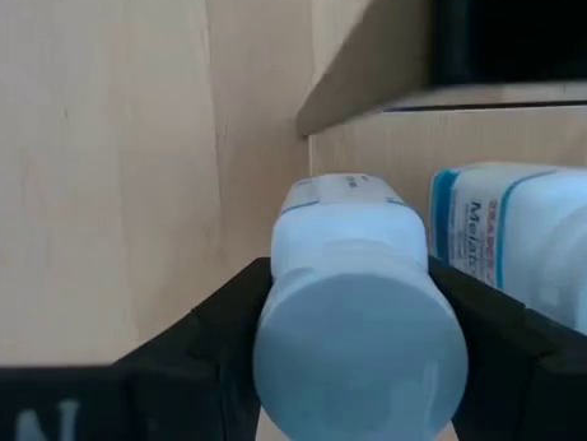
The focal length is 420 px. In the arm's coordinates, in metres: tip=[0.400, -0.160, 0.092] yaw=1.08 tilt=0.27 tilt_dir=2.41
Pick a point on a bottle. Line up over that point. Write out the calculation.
Bottle: pixel (362, 360)
Going straight down, the gripper lands at: (339, 278)
Offset right in the image ≈ -0.003 m
Offset up in the image ≈ -0.004 m
Image right, in the arm's axes = (cos(yaw), sin(yaw)) = (cos(1.08), sin(1.08)) = (0.471, 0.882)
Image up, in the arm's axes = (-sin(yaw), cos(yaw)) = (-0.882, 0.471)
Move = offset right * image right + offset up * image up = -0.003 * (0.471, 0.882) + (-0.004) * (-0.882, 0.471) = (0.002, -0.005) m
Target = tip + move = (0.400, -0.160) + (0.002, -0.005) = (0.402, -0.165) m
Distance to move = sqrt(0.002^2 + (-0.005)^2) = 0.005 m
Lined up before moving (within 0.02 m)? 0.005 < 0.02, so yes
